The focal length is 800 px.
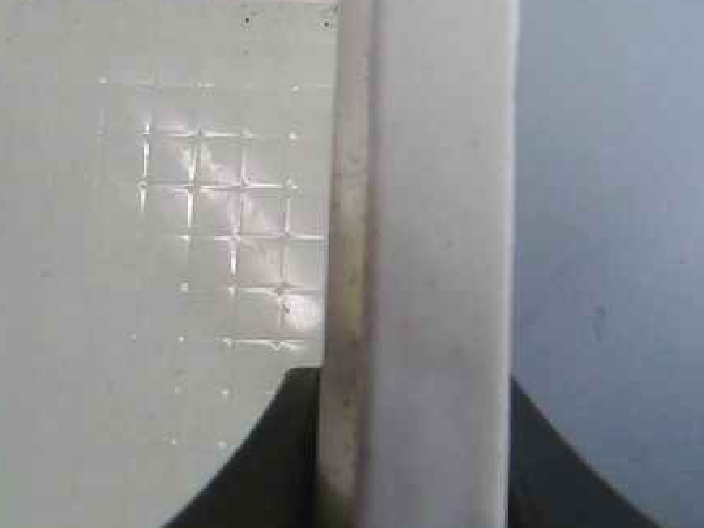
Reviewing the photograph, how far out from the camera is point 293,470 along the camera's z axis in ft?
0.315

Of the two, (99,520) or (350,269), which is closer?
(350,269)

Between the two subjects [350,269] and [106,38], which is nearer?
[350,269]

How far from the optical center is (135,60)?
376 millimetres

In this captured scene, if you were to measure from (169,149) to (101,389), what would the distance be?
109 mm

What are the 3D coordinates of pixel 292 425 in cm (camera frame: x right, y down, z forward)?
(-0.8, 2.1, 10.7)

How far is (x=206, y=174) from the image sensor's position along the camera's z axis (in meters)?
0.367

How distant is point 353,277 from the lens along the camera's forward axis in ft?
0.283

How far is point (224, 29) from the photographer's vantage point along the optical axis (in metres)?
0.372

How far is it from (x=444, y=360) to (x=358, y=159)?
0.022 metres

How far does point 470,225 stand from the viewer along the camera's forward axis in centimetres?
8.1

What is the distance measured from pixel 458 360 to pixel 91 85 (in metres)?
0.338

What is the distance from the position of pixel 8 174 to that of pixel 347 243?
32.7cm

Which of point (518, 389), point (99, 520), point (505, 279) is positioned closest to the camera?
point (505, 279)

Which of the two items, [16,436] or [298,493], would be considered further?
[16,436]

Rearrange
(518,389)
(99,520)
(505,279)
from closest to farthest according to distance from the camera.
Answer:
1. (505,279)
2. (518,389)
3. (99,520)

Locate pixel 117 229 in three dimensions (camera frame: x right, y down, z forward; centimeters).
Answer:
(-10.4, -1.6, 36.4)

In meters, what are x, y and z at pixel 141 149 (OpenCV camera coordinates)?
(-0.096, -0.053, 0.372)

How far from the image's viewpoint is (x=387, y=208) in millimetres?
81

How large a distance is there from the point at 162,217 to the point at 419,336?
11.77 inches

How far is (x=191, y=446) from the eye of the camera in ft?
1.116

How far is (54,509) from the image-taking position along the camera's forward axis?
1.125 feet
